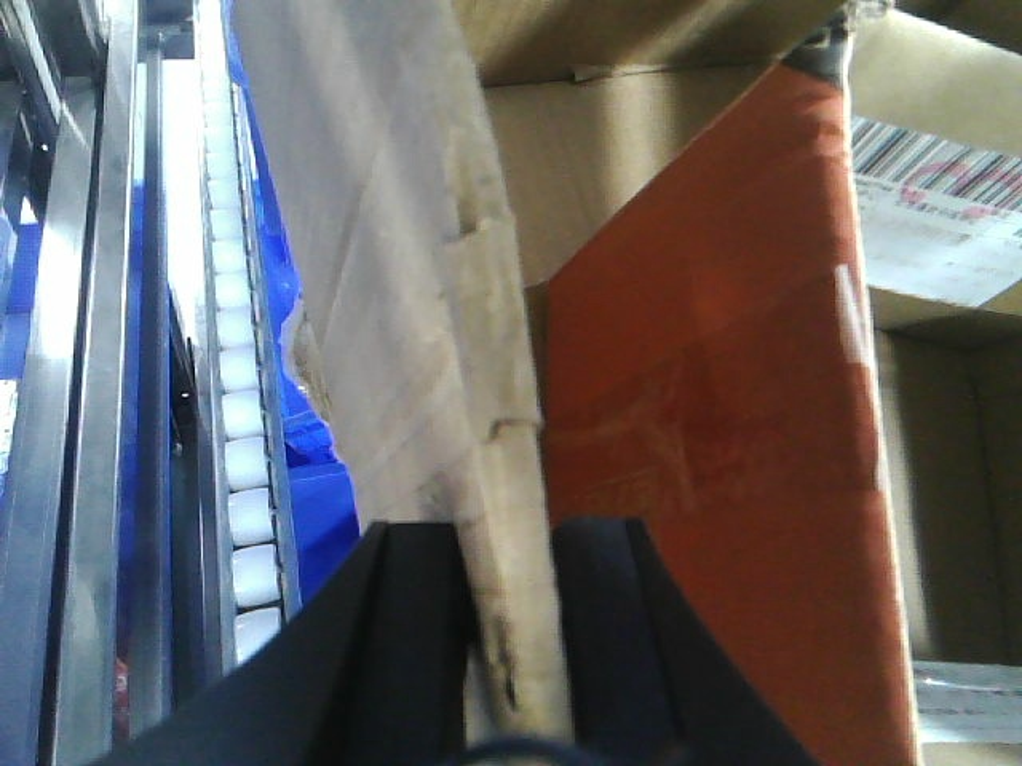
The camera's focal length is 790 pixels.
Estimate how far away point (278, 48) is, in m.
0.17
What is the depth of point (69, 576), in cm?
37.0
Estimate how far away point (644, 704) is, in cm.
7.2
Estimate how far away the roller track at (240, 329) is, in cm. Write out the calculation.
Physical span ≈ 3.7 cm
Edges: (208, 332), (270, 328)
Apparent span = sqrt((270 - 208)^2 + (332 - 328)^2) = 62 px
Distance = focal length * physical span / apparent span = 790 * 3.7 / 62 = 47.1 cm
